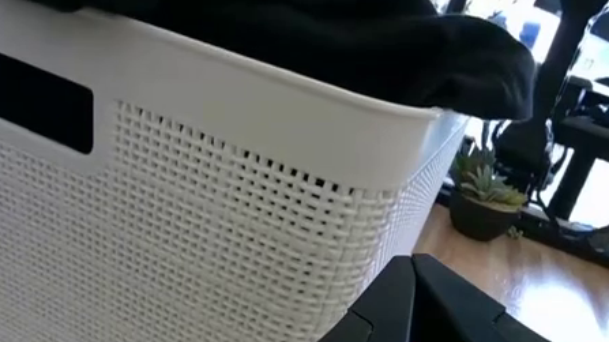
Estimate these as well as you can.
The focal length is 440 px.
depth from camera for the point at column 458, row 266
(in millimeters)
about 509 mm
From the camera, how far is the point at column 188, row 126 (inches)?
about 5.1 in
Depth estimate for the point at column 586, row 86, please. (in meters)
about 0.906 m
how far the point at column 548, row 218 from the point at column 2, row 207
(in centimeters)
about 69.2 cm
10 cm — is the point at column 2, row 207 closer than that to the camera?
no
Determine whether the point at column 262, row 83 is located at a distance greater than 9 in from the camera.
no
